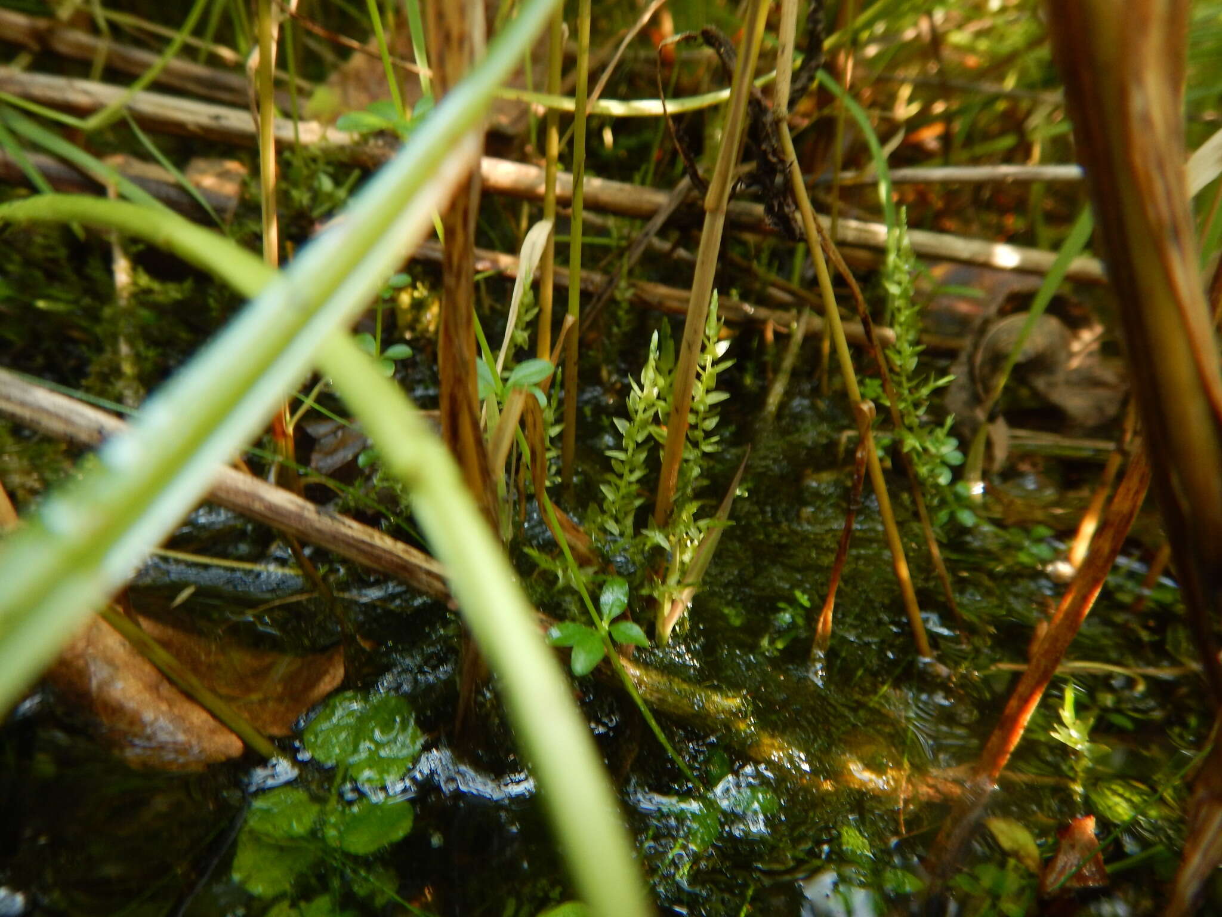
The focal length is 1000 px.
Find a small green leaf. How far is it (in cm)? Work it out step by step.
Location: (366, 736)
Opposite edges: (306, 728), (423, 745)
Apparent span = sqrt((423 - 306)^2 + (745 - 728)^2) = 118 px
True span: about 2.1 cm
Depth = focal length * true span / apparent span = 1000 * 2.1 / 118 = 17.8 cm
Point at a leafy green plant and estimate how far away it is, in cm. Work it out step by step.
Location: (918, 393)
Opposite edges: (901, 209), (943, 525)
Apparent span = sqrt((943 - 901)^2 + (525 - 209)^2) = 319 px
True span: about 7.2 cm
Depth = focal length * true span / apparent span = 1000 * 7.2 / 319 = 22.6 cm
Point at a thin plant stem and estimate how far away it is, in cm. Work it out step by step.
Location: (854, 400)
Opposite edges: (781, 121), (928, 657)
Apparent span = sqrt((928 - 781)^2 + (657 - 121)^2) = 556 px
True span: about 10.8 cm
Depth = focal length * true span / apparent span = 1000 * 10.8 / 556 = 19.4 cm
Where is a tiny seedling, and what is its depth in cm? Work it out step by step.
Location: (596, 636)
Opposite edges: (570, 659), (627, 603)
Apparent span = sqrt((627 - 570)^2 + (659 - 603)^2) = 80 px
True span: about 1.3 cm
Depth = focal length * true span / apparent span = 1000 * 1.3 / 80 = 16.2 cm
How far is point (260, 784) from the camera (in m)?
0.172
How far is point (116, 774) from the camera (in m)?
0.170
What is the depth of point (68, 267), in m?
0.286
